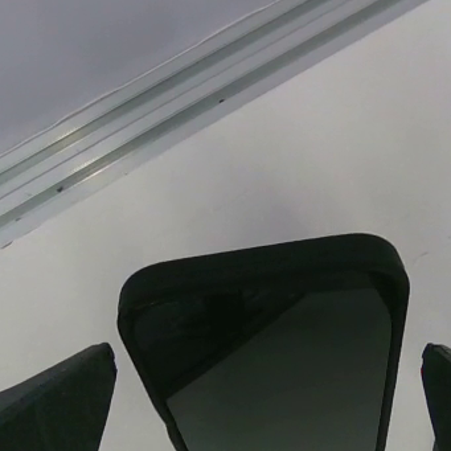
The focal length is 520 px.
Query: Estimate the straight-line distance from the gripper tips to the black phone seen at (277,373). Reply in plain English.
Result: Right now, the black phone seen at (277,373) is 0.8 cm from the gripper tips.
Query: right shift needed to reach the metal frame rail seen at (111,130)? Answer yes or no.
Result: No.
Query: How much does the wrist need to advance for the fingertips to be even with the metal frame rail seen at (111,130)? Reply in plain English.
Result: The gripper's remaining advance to be level with the metal frame rail seen at (111,130) is 22.2 cm.
